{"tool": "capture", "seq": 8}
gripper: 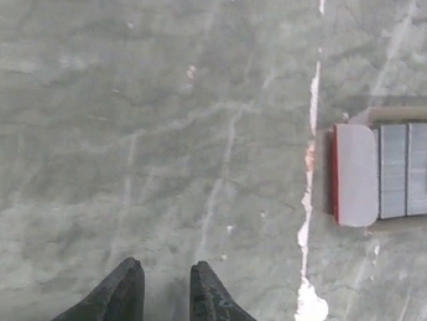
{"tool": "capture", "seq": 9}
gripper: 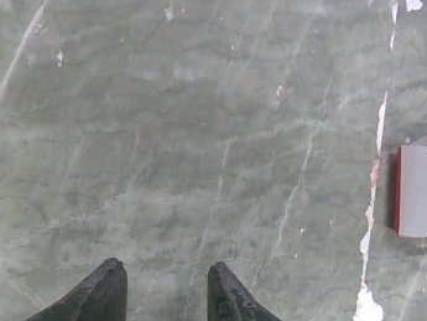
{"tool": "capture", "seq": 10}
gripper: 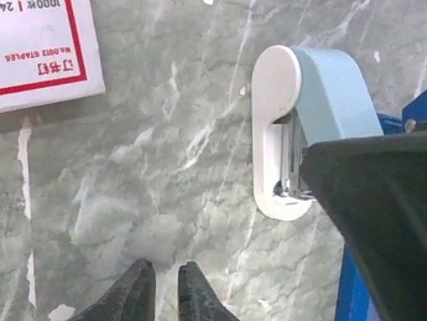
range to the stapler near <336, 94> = 18.9 cm
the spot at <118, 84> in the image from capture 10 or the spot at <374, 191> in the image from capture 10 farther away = The spot at <118, 84> in the image from capture 10
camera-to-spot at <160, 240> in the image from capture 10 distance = 19.0 cm
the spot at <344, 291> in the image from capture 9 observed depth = 20.5 cm
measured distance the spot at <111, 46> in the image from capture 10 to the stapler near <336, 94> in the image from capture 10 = 7.8 cm
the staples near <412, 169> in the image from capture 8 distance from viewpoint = 20.6 cm
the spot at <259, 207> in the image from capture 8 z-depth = 17.9 cm
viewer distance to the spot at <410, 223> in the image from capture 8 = 20.6 cm
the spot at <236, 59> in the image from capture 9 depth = 18.5 cm
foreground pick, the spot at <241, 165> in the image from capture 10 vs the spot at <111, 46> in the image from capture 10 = The spot at <111, 46> in the image from capture 10
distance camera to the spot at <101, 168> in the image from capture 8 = 15.2 cm
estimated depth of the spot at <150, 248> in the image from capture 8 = 16.0 cm
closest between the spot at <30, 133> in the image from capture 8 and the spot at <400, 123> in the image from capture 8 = The spot at <30, 133> in the image from capture 8
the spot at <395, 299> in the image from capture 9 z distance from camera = 21.7 cm
